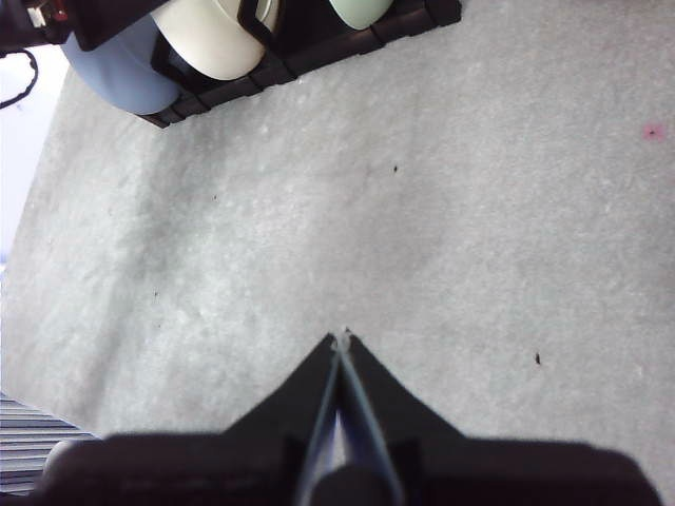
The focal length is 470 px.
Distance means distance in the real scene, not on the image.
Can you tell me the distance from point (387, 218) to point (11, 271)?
74.8 cm

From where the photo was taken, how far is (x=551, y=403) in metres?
0.248

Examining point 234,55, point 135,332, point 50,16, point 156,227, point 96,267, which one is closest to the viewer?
point 50,16

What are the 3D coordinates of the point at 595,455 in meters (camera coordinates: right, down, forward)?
(0.030, 0.024, 0.057)

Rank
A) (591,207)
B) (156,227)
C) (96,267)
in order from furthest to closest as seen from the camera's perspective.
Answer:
(96,267) → (156,227) → (591,207)

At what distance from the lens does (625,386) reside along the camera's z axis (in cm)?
23.0

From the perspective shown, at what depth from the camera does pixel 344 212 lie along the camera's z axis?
374mm

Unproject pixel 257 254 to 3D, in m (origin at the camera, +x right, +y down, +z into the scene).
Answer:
(-0.078, 0.003, 0.423)

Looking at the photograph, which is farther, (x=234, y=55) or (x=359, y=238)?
(x=234, y=55)

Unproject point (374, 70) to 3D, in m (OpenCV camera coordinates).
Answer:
(0.024, -0.151, 0.396)

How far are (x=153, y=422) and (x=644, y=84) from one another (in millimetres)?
466

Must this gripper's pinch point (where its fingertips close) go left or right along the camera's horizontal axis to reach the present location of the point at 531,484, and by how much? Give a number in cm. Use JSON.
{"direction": "right", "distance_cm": 2.1}

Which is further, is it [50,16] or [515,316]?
[50,16]

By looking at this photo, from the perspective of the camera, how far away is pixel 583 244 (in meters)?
0.259

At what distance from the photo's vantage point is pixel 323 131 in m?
0.415

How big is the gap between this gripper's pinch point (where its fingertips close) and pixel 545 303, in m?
0.170

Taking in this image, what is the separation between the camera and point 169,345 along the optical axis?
0.467 meters

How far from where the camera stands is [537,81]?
30.2cm

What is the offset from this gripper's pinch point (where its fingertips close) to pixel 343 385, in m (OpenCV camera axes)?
(0.000, 0.006, -0.022)

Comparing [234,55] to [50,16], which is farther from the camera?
[234,55]

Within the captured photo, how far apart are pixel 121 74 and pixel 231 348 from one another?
286mm

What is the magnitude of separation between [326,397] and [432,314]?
21.7 cm

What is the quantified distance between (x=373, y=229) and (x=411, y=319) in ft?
0.252

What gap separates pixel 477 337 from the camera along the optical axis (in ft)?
0.922

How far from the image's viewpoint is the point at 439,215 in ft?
1.050

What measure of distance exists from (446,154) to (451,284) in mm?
93

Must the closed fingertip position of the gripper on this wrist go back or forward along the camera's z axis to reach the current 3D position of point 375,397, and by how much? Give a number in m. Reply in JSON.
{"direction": "back", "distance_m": 0.041}
